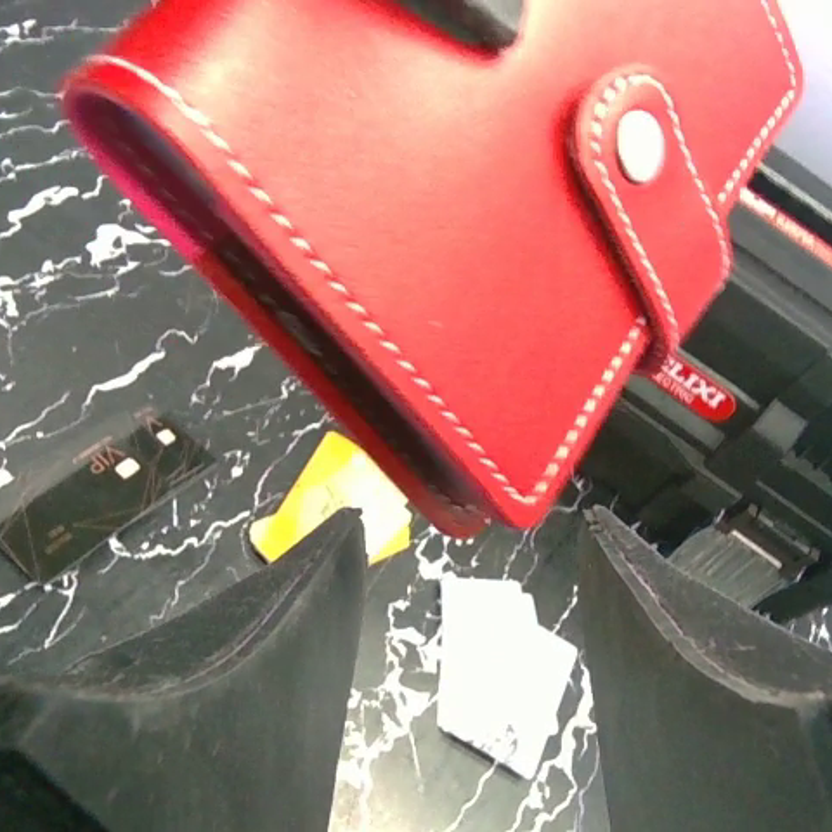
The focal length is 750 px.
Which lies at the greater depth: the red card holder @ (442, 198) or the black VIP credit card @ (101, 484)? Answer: black VIP credit card
